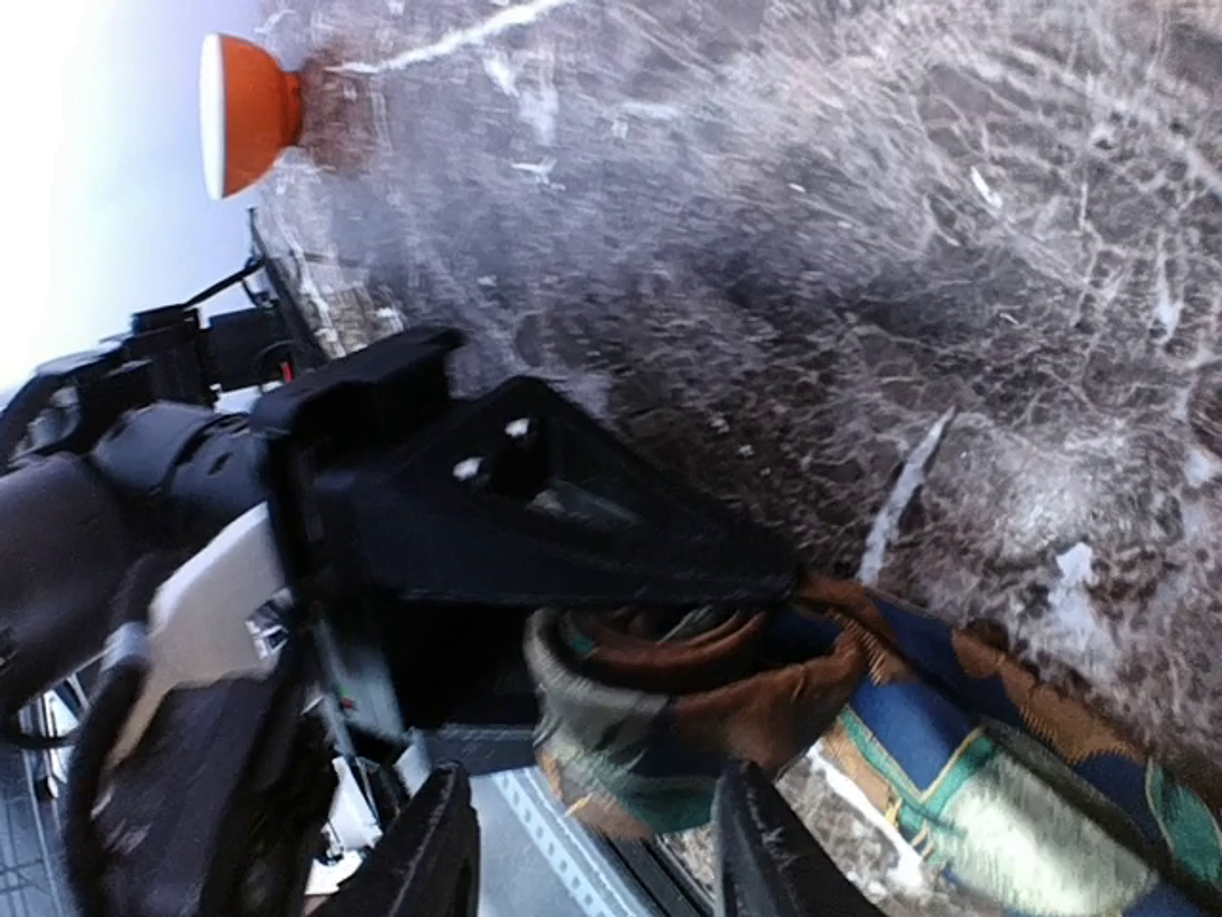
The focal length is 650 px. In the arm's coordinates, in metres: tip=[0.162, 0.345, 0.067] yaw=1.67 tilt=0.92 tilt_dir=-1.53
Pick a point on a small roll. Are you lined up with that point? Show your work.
Small roll: pixel (688, 709)
Going straight down, the gripper lands at: (821, 644)
Gap right in the picture ~ 0.001 m
Gap up in the picture ~ 0.008 m, ignoring height (the point only appears below the landing spot because of the viewpoint)
Picture right, in the arm's axes = (cos(yaw), sin(yaw)) = (cos(1.67), sin(1.67)) = (-0.099, 0.995)
Picture up, in the arm's axes = (-sin(yaw), cos(yaw)) = (-0.995, -0.099)
Move = gap right * picture right + gap up * picture up = 0.001 * (-0.099, 0.995) + 0.008 * (-0.995, -0.099) = (-0.008, 0.000) m
New position = tip + move = (0.162, 0.345) + (-0.008, 0.000) = (0.154, 0.345) m
Distance to move = sqrt((-0.008)**2 + 0.000**2) = 0.008 m
Lined up (within 0.02 m)? 0.008 < 0.02, so yes
